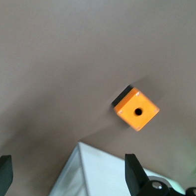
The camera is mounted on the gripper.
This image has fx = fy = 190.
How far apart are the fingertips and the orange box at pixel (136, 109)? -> 34 cm
